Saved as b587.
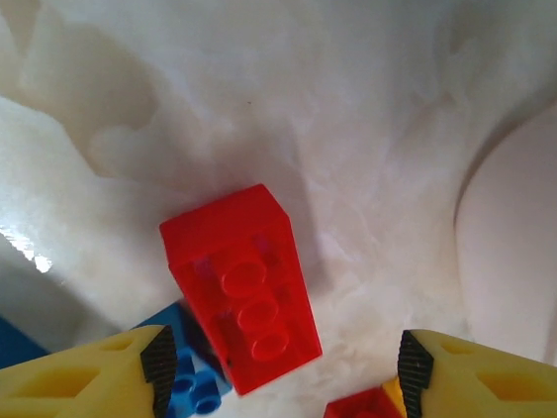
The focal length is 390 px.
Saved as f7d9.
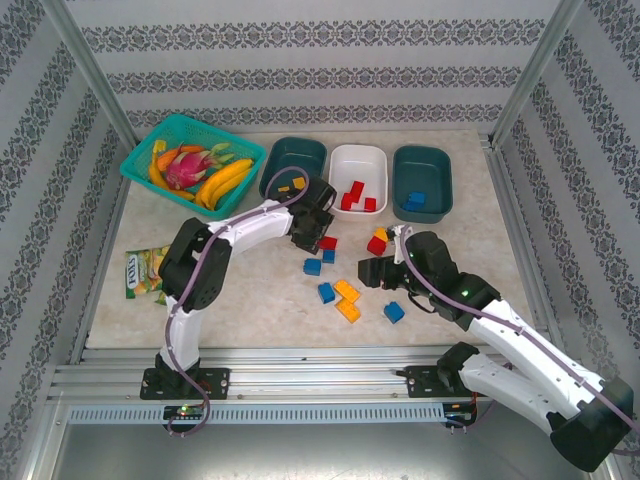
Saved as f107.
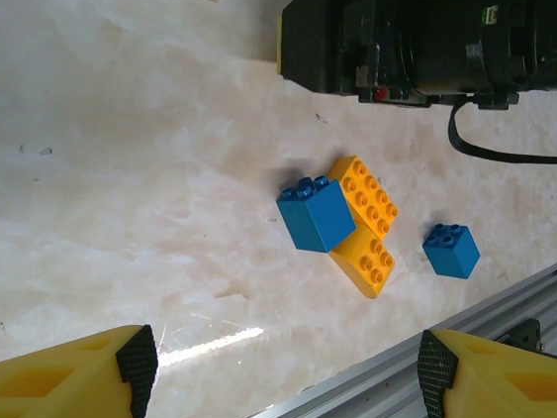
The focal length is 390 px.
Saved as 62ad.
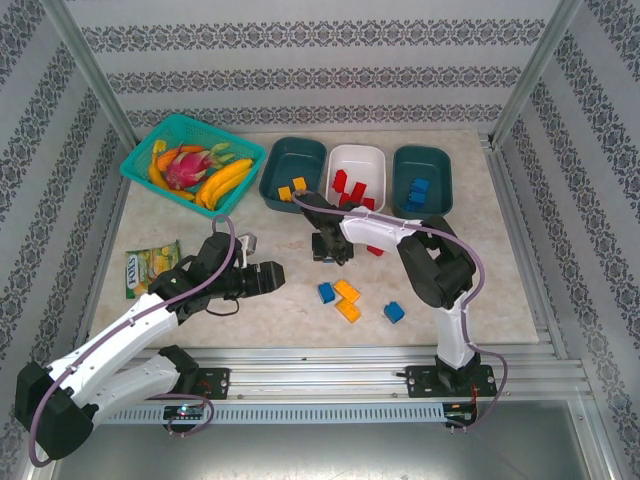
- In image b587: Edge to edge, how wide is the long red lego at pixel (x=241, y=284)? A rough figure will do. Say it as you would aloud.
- thirty-one millimetres
